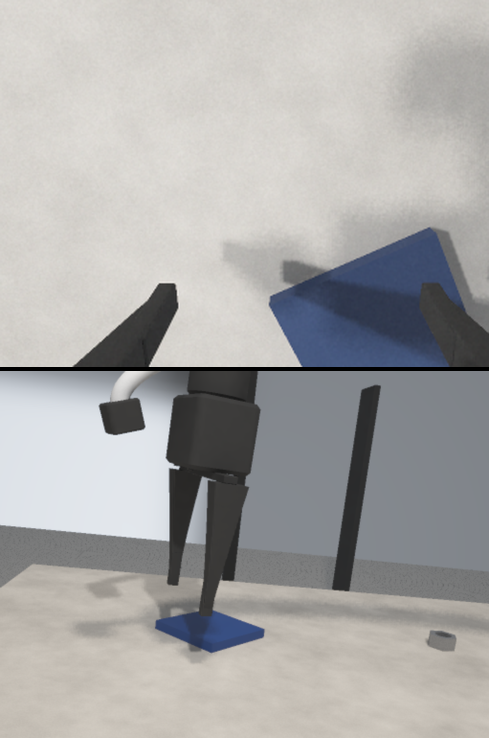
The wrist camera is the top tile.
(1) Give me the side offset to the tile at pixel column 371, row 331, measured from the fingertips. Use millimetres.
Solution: 32mm to the right
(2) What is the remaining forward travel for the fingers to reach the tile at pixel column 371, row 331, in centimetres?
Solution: 3.8cm
